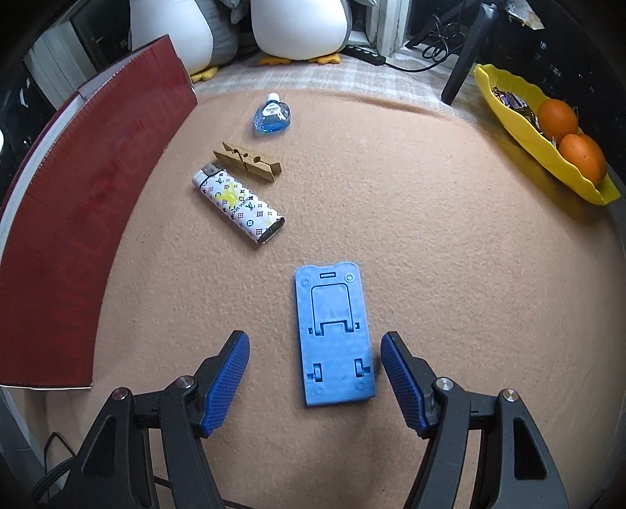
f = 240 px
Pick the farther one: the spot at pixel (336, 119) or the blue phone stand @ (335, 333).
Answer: the spot at pixel (336, 119)
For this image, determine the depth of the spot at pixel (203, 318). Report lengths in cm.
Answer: About 13.5 cm.
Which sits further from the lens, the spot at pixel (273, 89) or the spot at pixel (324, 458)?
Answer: It would be the spot at pixel (273, 89).
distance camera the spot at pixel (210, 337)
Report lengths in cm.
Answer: Roughly 13.2 cm from the viewpoint.
